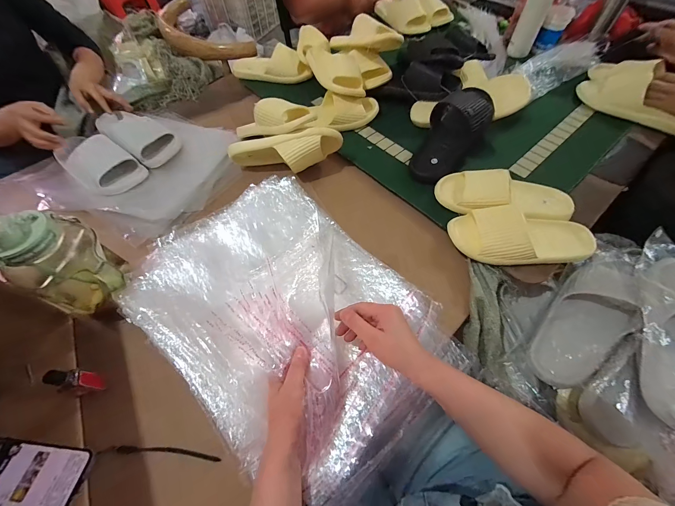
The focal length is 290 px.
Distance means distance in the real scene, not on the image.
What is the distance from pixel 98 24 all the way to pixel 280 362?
1.200 meters

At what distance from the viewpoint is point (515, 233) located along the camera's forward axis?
484 millimetres

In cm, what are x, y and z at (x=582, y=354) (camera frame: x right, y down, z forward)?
(36.9, 15.4, 43.3)

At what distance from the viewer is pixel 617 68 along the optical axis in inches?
29.95

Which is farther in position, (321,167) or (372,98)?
(372,98)

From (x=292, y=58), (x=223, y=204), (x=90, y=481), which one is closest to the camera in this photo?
(x=90, y=481)

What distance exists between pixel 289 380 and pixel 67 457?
306 millimetres

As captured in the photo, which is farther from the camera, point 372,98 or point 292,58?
point 292,58

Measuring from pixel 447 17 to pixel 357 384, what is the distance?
4.042 feet

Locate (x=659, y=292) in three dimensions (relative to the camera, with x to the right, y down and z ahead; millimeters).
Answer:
(460, 56, 410)

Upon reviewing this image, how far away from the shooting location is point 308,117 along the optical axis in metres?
0.610

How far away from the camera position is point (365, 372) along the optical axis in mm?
423

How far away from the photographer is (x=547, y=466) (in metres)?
0.309

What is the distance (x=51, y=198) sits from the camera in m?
0.636

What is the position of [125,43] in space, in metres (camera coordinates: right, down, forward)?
(-0.623, -0.613, 0.837)

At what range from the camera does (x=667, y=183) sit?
0.751 metres

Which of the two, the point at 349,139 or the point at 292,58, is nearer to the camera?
the point at 349,139

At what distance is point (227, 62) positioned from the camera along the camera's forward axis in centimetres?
91.8

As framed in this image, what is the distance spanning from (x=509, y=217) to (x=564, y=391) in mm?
290

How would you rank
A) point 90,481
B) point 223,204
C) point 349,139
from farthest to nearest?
point 349,139
point 223,204
point 90,481

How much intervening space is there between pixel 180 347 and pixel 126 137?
20.42 inches

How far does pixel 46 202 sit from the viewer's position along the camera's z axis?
0.627 m

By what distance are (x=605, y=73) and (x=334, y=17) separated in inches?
33.39
